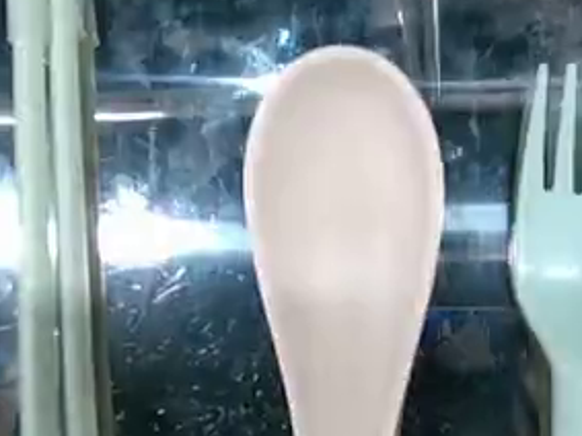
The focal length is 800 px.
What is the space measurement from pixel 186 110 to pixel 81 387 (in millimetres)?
61

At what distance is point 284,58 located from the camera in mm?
169

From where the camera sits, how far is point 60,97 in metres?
0.174

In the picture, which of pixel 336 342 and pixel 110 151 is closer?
pixel 336 342

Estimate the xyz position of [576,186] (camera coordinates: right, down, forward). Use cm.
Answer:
(5.5, -0.6, 14.9)

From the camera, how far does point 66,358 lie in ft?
0.555

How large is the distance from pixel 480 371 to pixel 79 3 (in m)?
0.113

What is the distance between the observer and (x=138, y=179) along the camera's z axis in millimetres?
173

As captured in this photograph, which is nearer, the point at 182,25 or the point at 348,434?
the point at 348,434

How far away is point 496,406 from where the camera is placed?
6.06 inches

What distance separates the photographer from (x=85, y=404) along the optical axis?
6.62 inches

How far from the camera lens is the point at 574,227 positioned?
0.480 ft

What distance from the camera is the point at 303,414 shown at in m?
0.141

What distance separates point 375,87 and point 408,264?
0.032 metres

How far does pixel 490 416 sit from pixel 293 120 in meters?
0.070

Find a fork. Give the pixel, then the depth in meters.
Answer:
(578,262), 0.145 meters

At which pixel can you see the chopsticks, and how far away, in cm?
(48,282), 17.1 cm

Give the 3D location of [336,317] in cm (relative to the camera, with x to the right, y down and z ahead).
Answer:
(0.8, 1.8, 14.1)

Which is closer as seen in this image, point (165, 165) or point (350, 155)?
point (350, 155)
